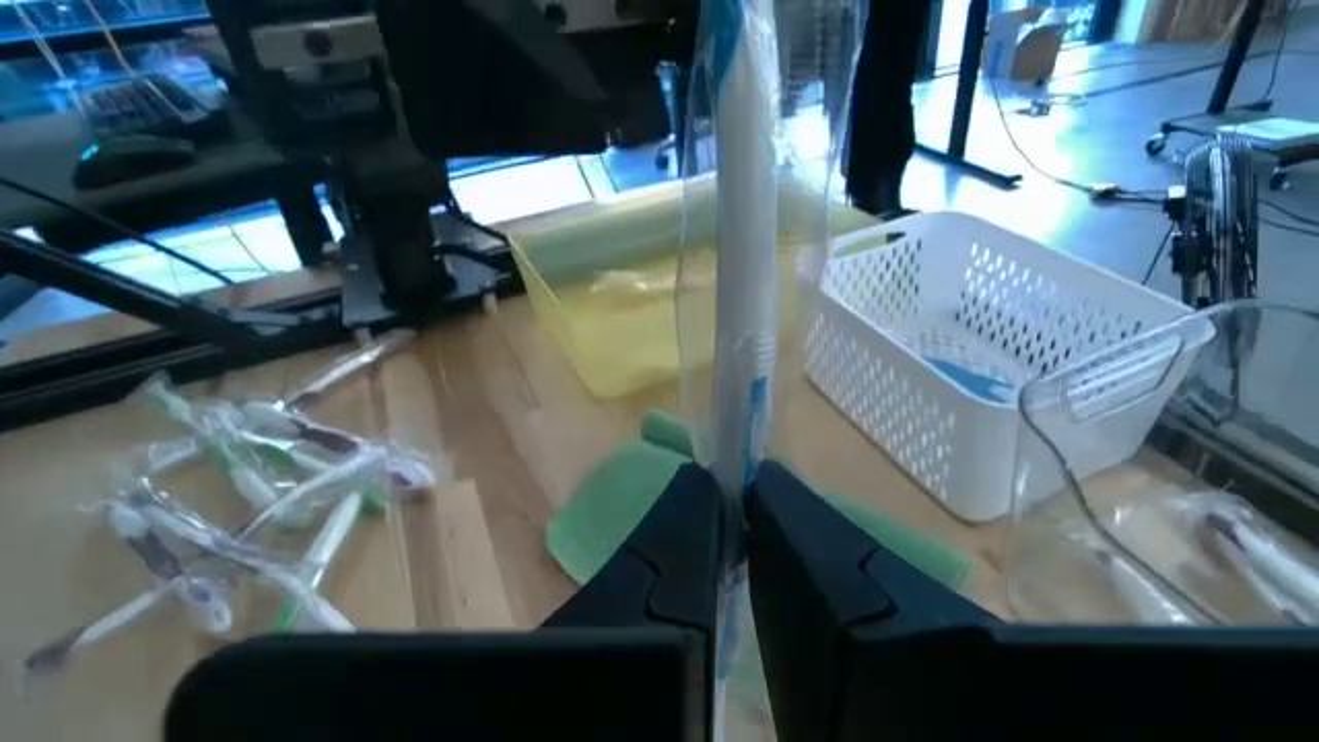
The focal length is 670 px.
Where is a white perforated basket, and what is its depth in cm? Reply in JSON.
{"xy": [959, 308], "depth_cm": 48.4}
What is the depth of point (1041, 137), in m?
3.252
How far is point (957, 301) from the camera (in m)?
0.483
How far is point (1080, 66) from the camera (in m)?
4.076
